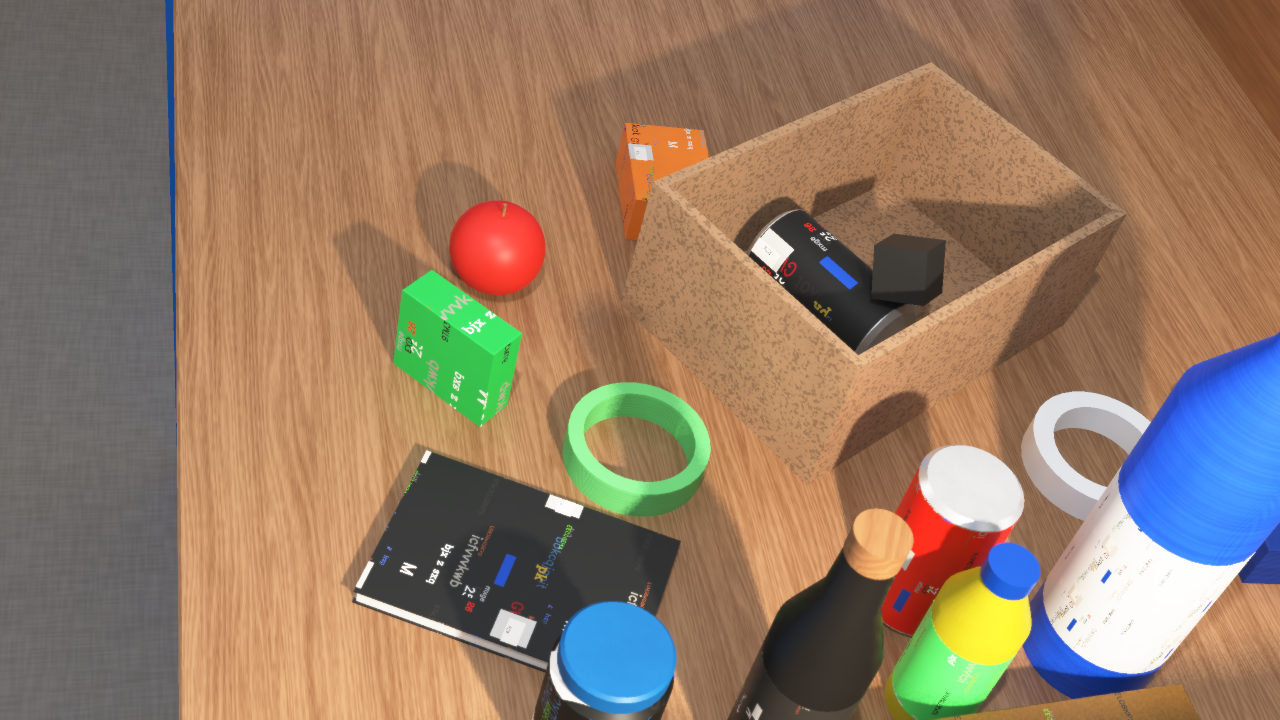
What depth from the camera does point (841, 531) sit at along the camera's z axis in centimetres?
105.0

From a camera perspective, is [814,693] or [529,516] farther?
[529,516]

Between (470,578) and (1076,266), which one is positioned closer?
(470,578)

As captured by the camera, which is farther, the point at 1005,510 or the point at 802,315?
the point at 802,315

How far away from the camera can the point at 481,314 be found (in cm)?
101.8

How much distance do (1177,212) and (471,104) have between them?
62.2 centimetres

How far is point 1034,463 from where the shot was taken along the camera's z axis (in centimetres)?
111.1

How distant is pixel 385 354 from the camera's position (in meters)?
1.076

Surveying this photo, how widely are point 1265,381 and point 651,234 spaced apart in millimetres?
434

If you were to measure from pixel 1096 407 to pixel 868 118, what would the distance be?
0.917 feet

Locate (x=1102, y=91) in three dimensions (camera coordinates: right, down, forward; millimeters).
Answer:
(438, -254, 1478)

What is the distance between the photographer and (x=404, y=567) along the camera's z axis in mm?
946

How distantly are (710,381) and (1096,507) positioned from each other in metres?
0.290

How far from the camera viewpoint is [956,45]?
58.36 inches

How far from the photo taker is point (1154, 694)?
0.937 metres

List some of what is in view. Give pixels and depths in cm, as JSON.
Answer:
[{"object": "bottle", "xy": [829, 631], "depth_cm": 78.4}]

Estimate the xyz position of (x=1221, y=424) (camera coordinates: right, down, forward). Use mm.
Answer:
(309, 34, 830)

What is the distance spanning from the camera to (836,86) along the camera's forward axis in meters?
1.398
